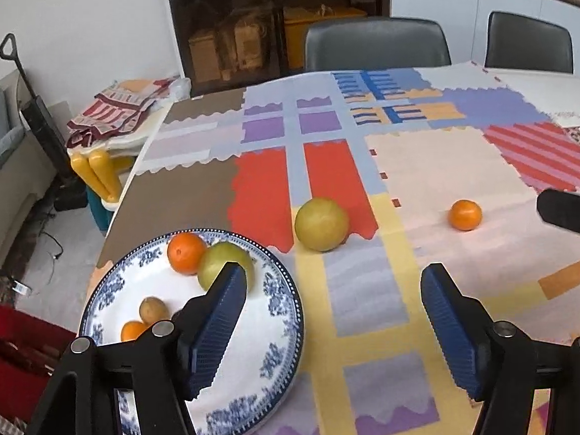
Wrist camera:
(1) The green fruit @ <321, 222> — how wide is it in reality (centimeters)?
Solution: Best guess: 4.8 centimeters.
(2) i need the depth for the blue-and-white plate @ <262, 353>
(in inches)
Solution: That's 8.2 inches.
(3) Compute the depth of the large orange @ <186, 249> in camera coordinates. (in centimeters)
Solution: It's 25.4 centimeters away.
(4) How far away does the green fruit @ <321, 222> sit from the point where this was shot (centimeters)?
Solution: Looks like 26.9 centimeters.
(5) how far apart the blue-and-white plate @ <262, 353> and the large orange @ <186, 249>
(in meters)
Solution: About 0.115 meters.
